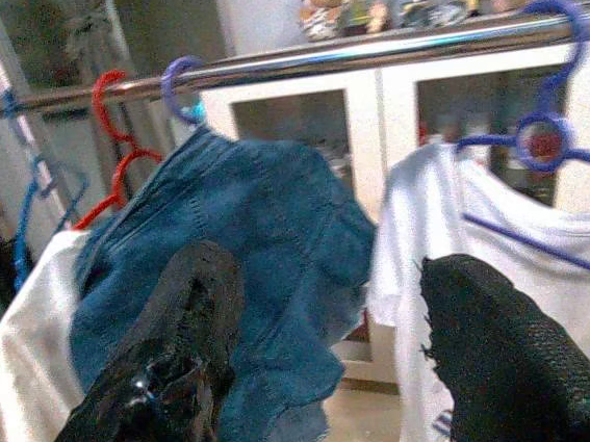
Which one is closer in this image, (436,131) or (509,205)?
(509,205)

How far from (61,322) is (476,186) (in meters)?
0.370

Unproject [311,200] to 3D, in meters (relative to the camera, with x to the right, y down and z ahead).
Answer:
(0.018, -0.023, 0.472)

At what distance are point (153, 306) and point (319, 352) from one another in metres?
0.419

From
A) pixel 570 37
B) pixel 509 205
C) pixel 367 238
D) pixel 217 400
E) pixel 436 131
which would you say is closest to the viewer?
pixel 217 400

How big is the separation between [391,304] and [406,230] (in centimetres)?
10.6

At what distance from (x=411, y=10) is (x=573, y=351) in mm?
842

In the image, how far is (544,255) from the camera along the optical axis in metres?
0.350

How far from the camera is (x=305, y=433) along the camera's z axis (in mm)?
516

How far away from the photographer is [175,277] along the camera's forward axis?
0.079 meters

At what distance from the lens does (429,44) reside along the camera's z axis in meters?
0.278

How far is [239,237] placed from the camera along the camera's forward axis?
0.372 metres

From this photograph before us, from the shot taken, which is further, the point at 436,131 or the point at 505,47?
the point at 436,131

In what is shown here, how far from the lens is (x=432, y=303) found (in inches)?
3.89

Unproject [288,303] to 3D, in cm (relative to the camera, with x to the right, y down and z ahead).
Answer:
(-0.7, 8.9, 45.0)

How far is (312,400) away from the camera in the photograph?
1.540 ft

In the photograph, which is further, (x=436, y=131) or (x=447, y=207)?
(x=436, y=131)

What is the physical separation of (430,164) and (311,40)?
76.2 centimetres

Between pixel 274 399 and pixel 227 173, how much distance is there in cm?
25.0

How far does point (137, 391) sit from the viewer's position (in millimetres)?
59

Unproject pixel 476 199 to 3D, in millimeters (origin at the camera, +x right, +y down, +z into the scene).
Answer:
(169, -20, 390)

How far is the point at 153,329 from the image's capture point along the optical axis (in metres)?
0.067

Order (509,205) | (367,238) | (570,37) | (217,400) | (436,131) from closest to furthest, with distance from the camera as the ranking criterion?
(217,400)
(570,37)
(509,205)
(367,238)
(436,131)
